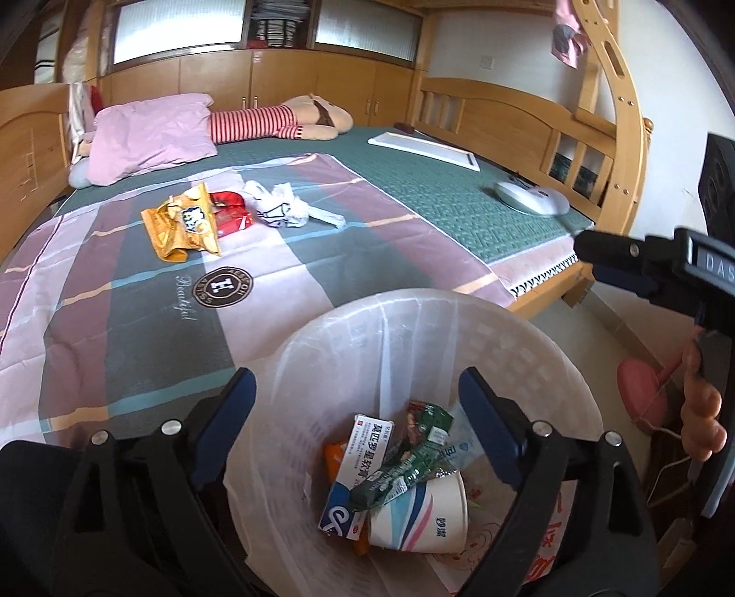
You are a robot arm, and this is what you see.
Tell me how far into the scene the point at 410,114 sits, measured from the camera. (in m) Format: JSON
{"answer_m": 1.644}
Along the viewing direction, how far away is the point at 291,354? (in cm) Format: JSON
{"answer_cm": 19.6}
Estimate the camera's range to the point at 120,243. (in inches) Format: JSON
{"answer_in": 15.0}
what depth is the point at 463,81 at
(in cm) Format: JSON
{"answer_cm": 120.3}
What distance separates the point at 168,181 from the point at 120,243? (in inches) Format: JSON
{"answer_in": 13.4}
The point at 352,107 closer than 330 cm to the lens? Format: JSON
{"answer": true}
